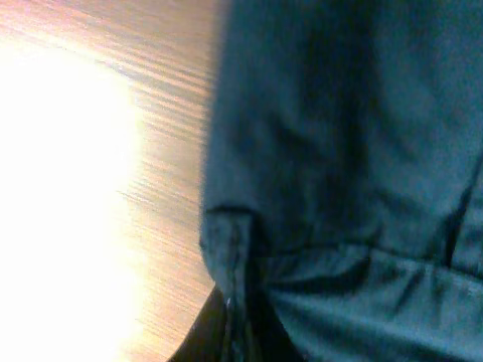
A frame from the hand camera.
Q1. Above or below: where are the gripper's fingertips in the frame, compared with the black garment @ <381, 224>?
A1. Below

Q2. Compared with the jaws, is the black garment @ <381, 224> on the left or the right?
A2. Right

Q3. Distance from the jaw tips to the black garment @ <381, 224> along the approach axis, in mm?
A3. Approx. 15 millimetres

